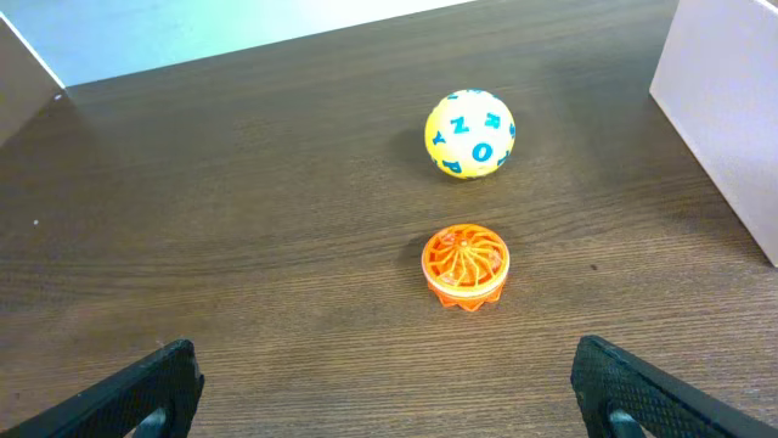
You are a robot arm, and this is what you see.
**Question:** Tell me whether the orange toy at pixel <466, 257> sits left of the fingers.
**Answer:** no

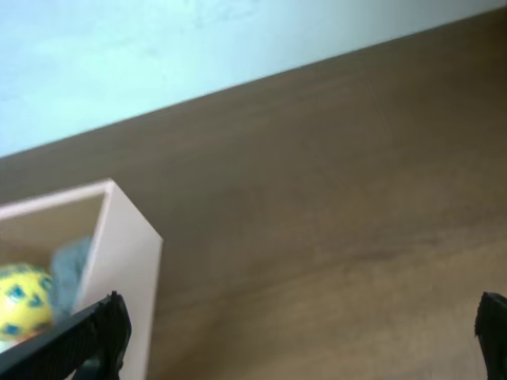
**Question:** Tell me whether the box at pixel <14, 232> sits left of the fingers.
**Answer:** yes

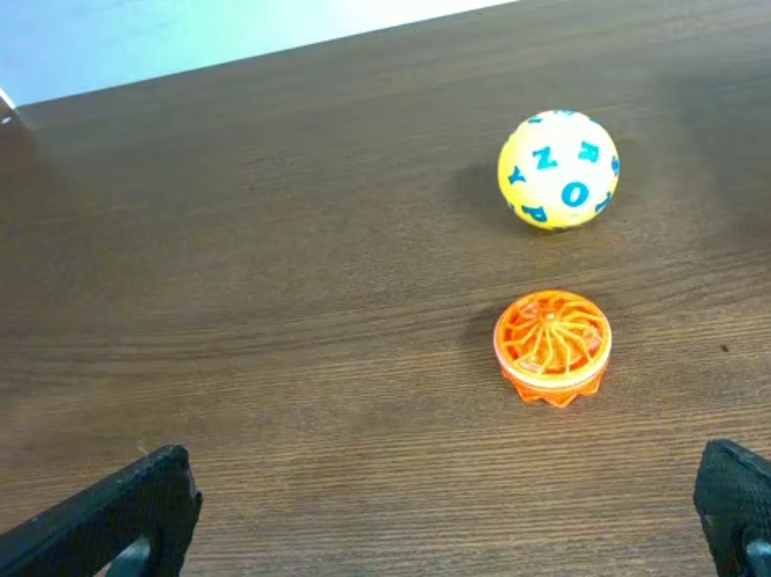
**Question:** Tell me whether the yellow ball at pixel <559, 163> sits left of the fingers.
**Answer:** no

